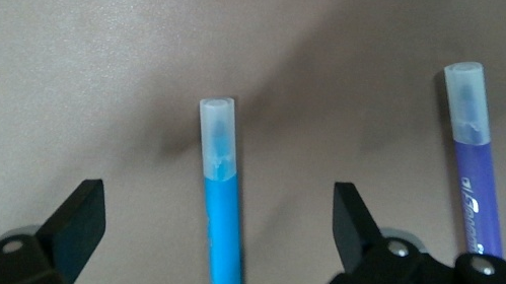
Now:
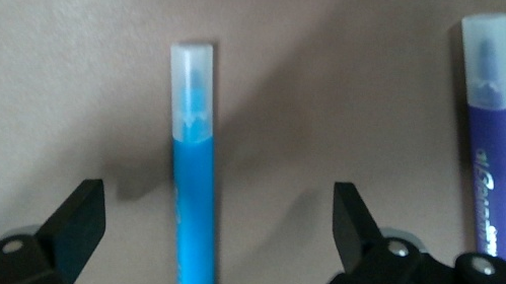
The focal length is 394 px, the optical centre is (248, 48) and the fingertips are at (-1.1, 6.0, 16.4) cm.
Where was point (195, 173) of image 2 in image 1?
[223, 205]
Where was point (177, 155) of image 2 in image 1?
[209, 189]
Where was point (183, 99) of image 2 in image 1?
[211, 146]
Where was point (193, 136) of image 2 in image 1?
[220, 175]
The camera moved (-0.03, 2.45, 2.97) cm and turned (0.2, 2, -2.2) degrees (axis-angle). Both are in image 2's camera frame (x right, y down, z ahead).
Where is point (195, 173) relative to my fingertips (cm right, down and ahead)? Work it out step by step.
Same point in image 1: (223, 205)
Lens distortion: small
With the camera's turn undone = (223, 205) rotated by (-0.2, -2, 2.2) degrees = (203, 206)
Disparity in y = 206 − 173 = 33 px
Pixels from centre = 206 − 48 = 158 px
Depth = (focal length × move down − pixels from centre × move ahead) / disparity = (394 × 2.45 − 158 × 2.97) / 33 = (965.3 − 469.26) / 33 = 496.04 / 33 = 15.0 cm
Right of the camera = (x − centre x) × depth / focal length = (195 − 248) × 15.0 / 394 = -2.0 cm
Down from the camera = (y − centre y) × depth / focal length = (173 − 48) × 15.0 / 394 = 4.8 cm
Offset = (right, down, depth) − fingertips = (-2.0, 4.8, 15.0) − (-1.1, 6.0, 16.4) = (-0.9, -1.2, -1.4) cm
Between the fingers? maybe
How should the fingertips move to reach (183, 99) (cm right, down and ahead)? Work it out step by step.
Same point in image 1: (211, 146)
Lens distortion: small
With the camera's turn undone = (211, 146) rotated by (-0.2, -2, 2.2) degrees = (193, 146)
Disparity in y = 146 − 99 = 47 px
Pixels from centre = 146 − 48 = 98 px
Depth = (focal length × move down − pixels from centre × move ahead) / disparity = (394 × 2.45 − 98 × 2.97) / 47 = (965.3 − 291.06) / 47 = 674.24 / 47 = 14.3 cm
Right of the camera = (x − centre x) × depth / focal length = (183 − 248) × 14.3 / 394 = -2.4 cm
Down from the camera = (y − centre y) × depth / focal length = (99 − 48) × 14.3 / 394 = 1.9 cm
Offset = (right, down, depth) − fingertips = (-2.4, 1.9, 14.3) − (-1.1, 6.0, 16.4) = (-1.3, -4.1, -2.1) cm
Between the fingers? no
